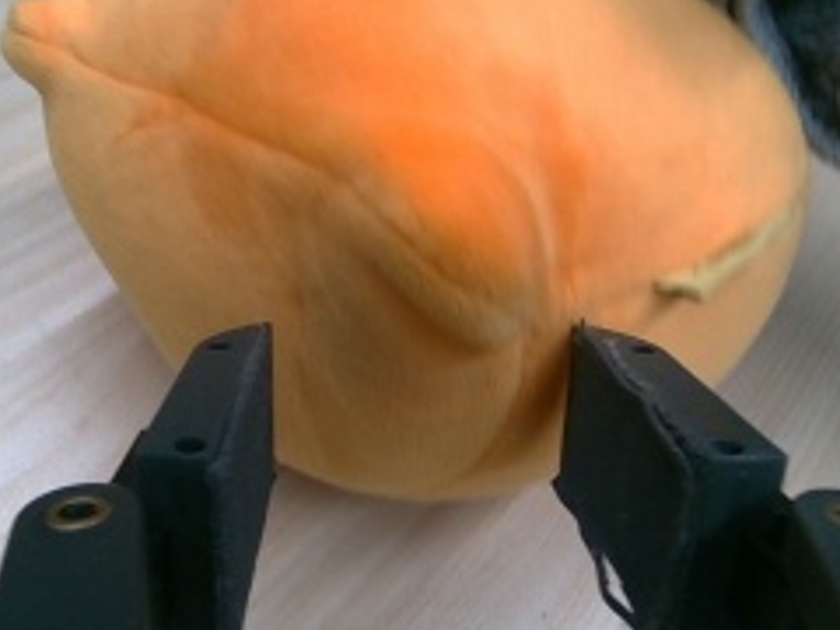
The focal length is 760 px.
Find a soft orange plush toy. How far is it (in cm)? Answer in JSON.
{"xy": [425, 141], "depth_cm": 10.9}
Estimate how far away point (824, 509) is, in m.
0.068
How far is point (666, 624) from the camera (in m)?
0.078
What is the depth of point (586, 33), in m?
0.118
